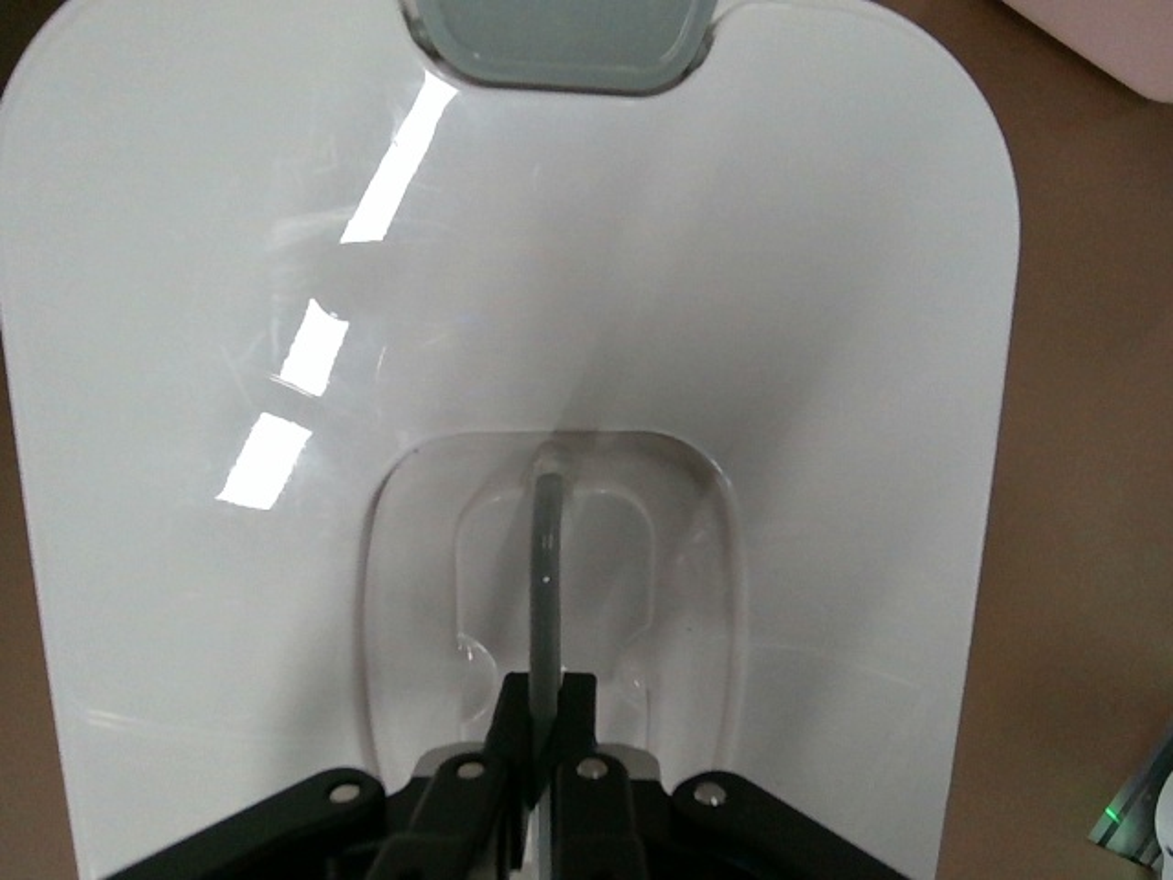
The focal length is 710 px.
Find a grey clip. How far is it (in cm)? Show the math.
Pixel: (559, 43)
Endpoints: (422, 48), (706, 48)
Size in pixels = 706 − 422 = 284 px
Physical size ≈ 6.7 cm
Depth = focal length × physical size ÷ size in pixels = 710 × 6.7 ÷ 284 = 16.8 cm
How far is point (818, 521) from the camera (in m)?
0.200
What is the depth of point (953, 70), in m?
0.168
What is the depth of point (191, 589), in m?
0.181
